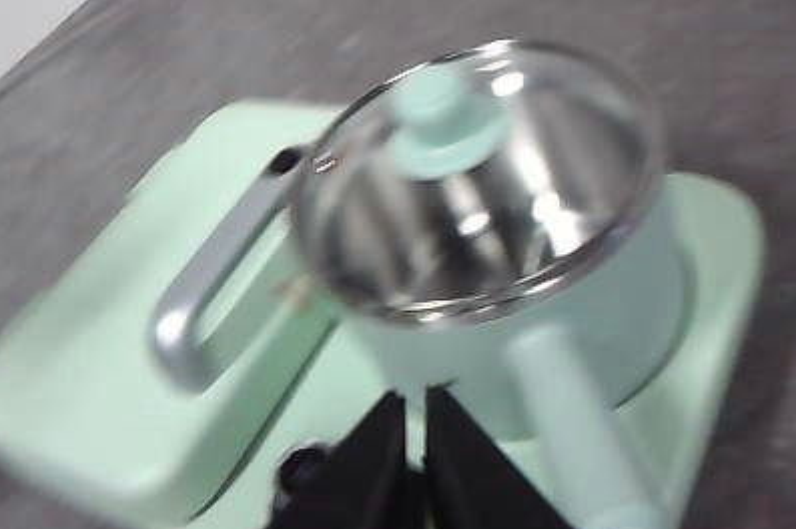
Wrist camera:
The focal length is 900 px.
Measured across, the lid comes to 10 cm.
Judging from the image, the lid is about 15 cm long.
